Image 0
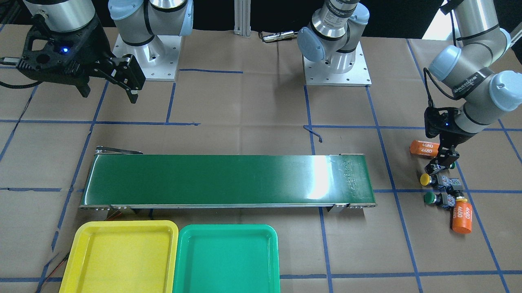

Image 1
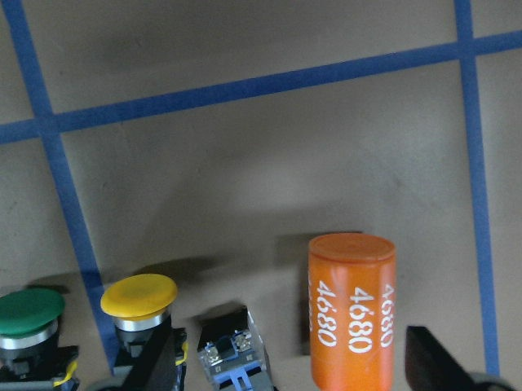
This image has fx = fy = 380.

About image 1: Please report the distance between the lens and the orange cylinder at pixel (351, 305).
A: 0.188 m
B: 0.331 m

A

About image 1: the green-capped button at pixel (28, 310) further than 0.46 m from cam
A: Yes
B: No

B

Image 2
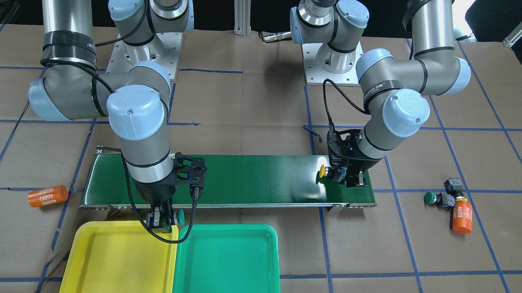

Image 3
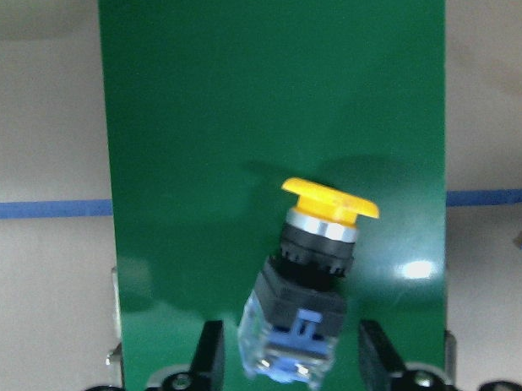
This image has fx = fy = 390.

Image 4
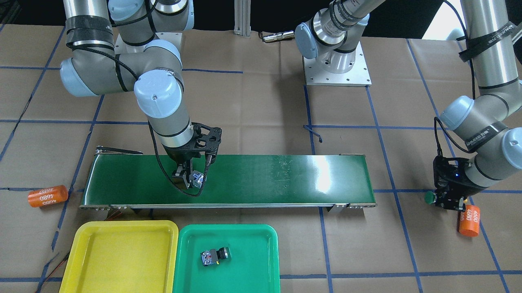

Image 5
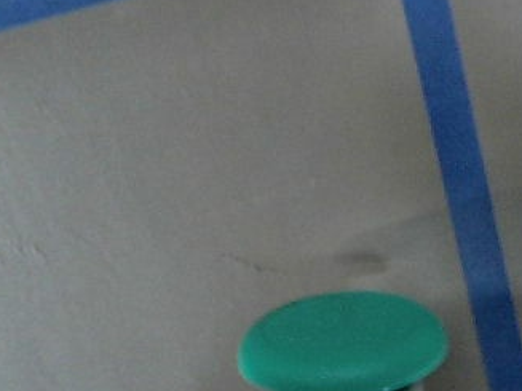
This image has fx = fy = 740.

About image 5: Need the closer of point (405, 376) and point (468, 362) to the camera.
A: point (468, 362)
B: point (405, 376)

B

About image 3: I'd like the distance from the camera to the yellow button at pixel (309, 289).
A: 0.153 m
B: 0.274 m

A

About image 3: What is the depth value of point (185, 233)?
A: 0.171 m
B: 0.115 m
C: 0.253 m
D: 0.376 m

A

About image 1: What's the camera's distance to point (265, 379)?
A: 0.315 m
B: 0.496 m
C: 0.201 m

C

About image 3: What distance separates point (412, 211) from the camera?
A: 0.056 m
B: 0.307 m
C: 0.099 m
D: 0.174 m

D

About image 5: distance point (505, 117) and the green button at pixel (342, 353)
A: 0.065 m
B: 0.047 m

A

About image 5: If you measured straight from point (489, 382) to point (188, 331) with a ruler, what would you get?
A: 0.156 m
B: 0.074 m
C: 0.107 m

B

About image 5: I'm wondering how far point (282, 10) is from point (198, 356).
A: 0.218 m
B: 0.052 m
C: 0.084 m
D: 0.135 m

C

